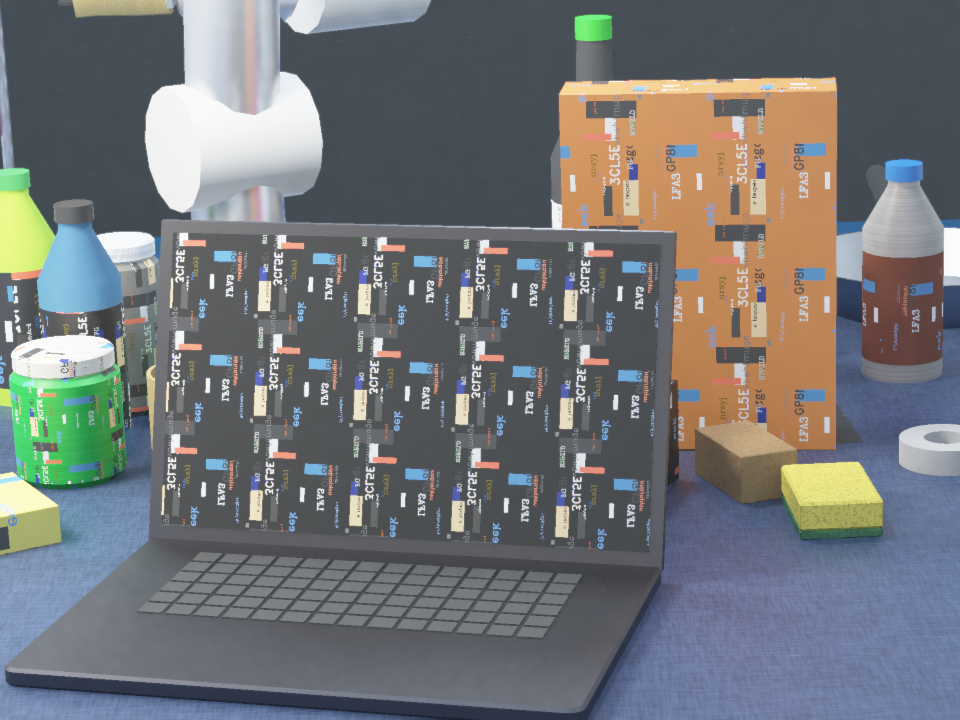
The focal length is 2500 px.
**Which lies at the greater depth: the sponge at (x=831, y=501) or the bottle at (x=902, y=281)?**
It would be the bottle.

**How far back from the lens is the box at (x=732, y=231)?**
Roughly 1.86 m.

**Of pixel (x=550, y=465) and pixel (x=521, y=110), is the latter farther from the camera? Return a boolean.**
True

